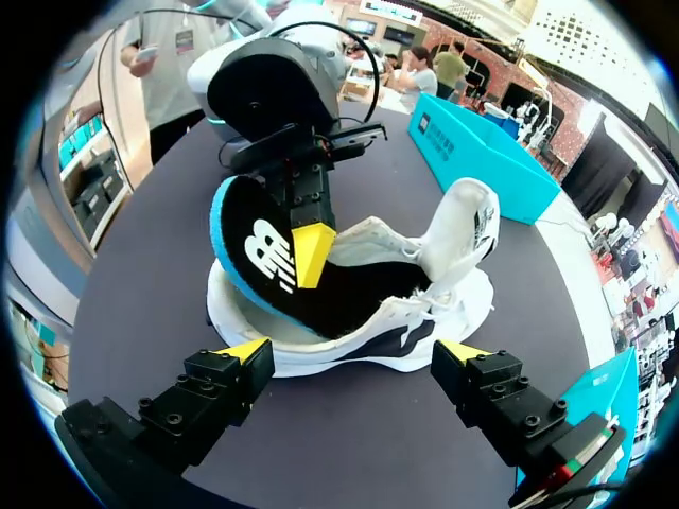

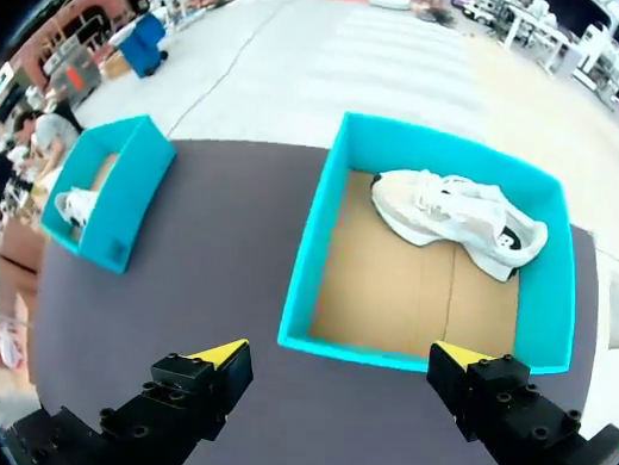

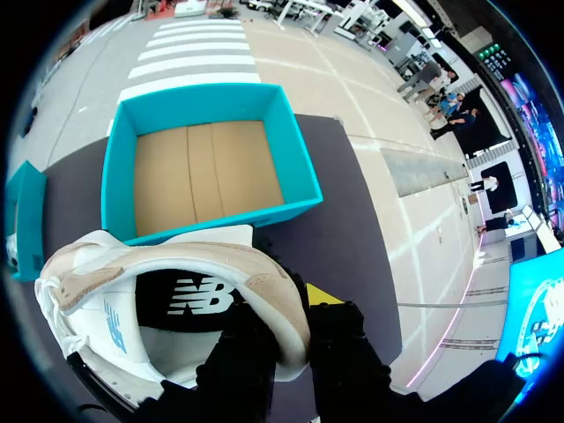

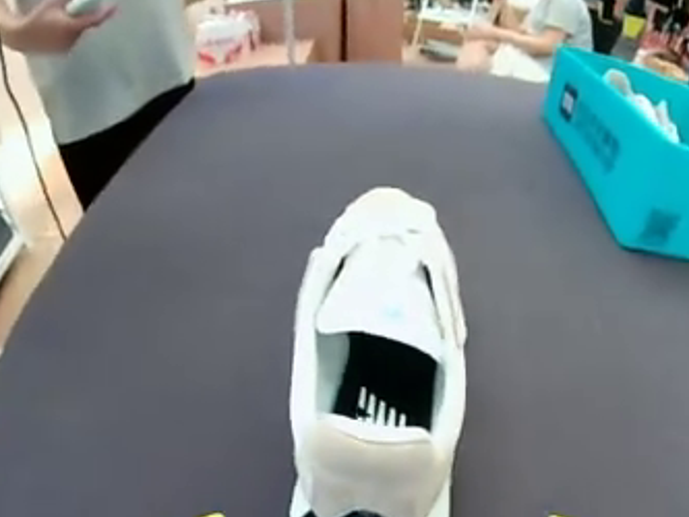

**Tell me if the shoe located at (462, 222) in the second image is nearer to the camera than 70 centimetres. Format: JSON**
{"value": true}

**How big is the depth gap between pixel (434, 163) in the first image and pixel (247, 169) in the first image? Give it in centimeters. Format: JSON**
{"value_cm": 30}

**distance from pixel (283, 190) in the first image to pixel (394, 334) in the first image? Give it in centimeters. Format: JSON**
{"value_cm": 13}

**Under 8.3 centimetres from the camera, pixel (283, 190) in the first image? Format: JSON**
{"value": false}

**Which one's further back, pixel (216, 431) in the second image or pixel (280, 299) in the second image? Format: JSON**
{"value": "pixel (280, 299) in the second image"}

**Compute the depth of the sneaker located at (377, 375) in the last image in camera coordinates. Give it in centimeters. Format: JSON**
{"value_cm": 23}

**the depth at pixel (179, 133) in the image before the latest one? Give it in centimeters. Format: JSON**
{"value_cm": 36}

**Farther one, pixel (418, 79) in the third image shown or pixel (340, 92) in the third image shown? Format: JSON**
{"value": "pixel (418, 79) in the third image shown"}

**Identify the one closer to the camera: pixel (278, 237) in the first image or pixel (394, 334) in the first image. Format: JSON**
{"value": "pixel (278, 237) in the first image"}

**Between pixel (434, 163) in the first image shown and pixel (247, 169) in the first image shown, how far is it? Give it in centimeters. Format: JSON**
{"value_cm": 43}

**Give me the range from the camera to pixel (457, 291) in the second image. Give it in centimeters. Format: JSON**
{"value_cm": 34}

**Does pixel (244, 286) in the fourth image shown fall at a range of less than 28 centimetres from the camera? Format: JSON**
{"value": false}

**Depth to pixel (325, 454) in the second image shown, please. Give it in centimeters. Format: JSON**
{"value_cm": 27}

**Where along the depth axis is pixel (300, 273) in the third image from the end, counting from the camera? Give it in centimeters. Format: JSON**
{"value_cm": 24}

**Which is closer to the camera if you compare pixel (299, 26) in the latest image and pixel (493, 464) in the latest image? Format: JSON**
{"value": "pixel (493, 464) in the latest image"}

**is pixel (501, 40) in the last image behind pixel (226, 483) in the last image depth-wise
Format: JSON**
{"value": true}

